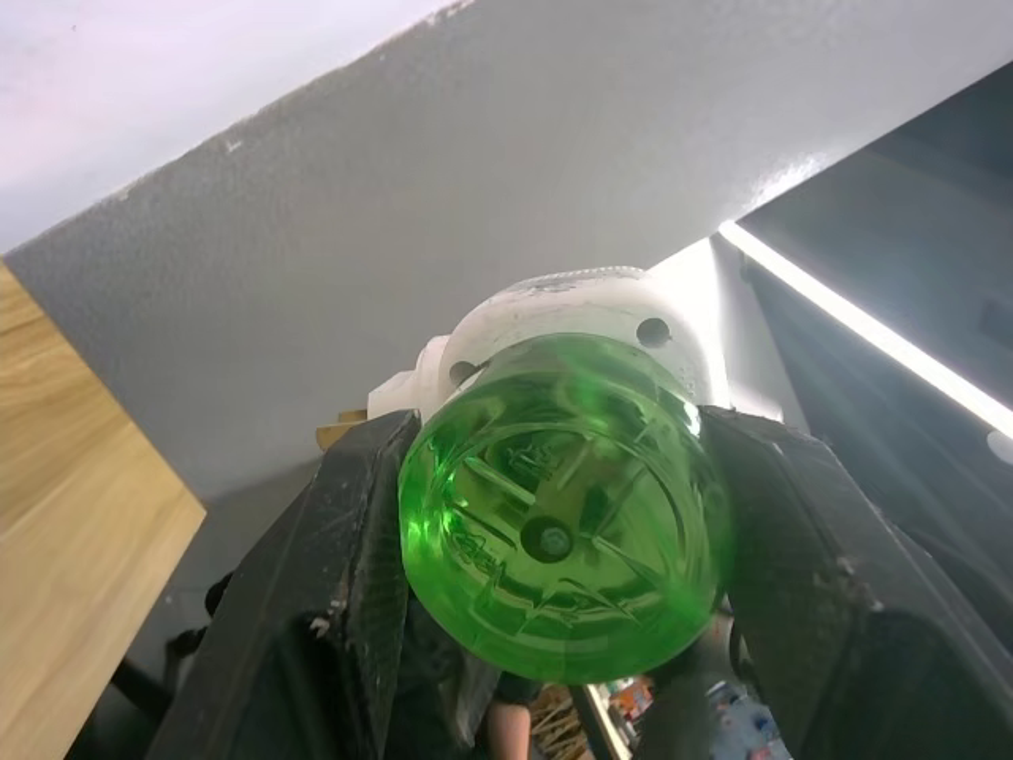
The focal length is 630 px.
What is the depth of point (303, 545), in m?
0.066
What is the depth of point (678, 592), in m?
0.081
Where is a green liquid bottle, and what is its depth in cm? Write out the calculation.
Location: (564, 513)
Edges: (401, 519), (724, 498)
Apparent size = sqrt((724 - 401)^2 + (519 - 498)^2) = 324 px
Physical size ≈ 4.2 cm
Depth = focal length * physical size / apparent size = 630 * 4.2 / 324 = 8.2 cm
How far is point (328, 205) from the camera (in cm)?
68.9
